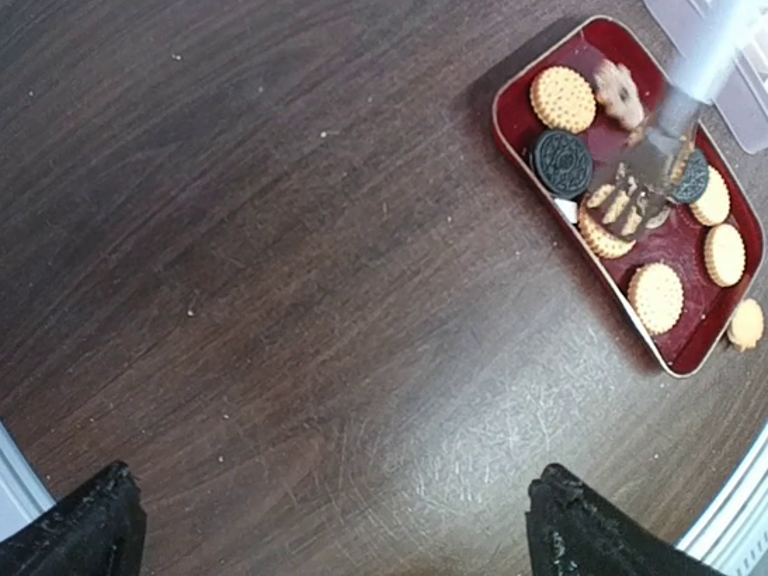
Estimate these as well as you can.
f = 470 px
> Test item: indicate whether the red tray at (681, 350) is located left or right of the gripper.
right
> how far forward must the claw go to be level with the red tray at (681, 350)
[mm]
around 161 millimeters
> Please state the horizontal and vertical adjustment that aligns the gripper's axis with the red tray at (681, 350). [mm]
254 millimeters to the right / 92 millimeters down
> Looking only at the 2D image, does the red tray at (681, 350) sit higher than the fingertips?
yes
